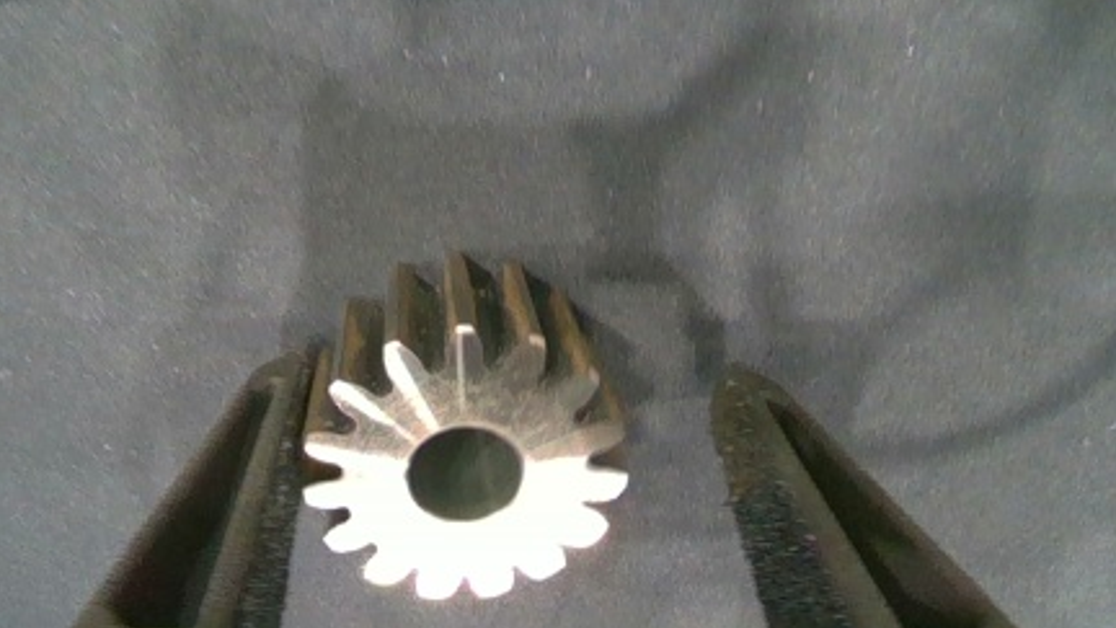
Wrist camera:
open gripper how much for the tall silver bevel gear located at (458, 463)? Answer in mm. 43 mm
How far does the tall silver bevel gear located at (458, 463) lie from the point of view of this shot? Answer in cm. 11.4 cm
